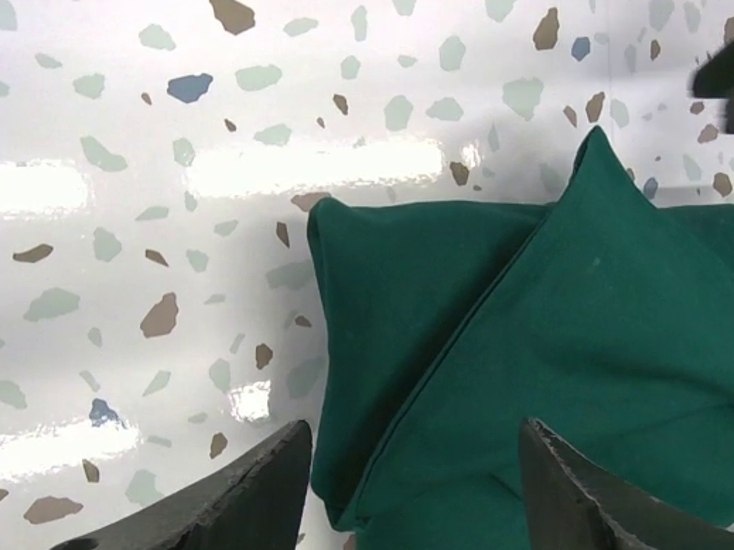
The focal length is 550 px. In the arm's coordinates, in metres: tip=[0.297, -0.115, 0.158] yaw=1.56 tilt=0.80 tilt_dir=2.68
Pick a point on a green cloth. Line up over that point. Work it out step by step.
Green cloth: pixel (624, 323)
Going straight down, the gripper lands at: (342, 372)
Offset right in the image ~ 0.132 m
Offset up in the image ~ 0.014 m
Image right, in the arm's axes = (cos(yaw), sin(yaw)) = (cos(1.56), sin(1.56)) = (0.011, 1.000)
Image up, in the arm's axes = (-sin(yaw), cos(yaw)) = (-1.000, 0.011)
Move = offset right * image right + offset up * image up = 0.132 * (0.011, 1.000) + 0.014 * (-1.000, 0.011) = (-0.013, 0.132) m
Target = tip + move = (0.297, -0.115) + (-0.013, 0.132) = (0.284, 0.017) m
Length of the move = sqrt((-0.013)**2 + 0.132**2) = 0.133 m
Lined up before the move (within 0.02 m)? 0.133 >= 0.02, so no
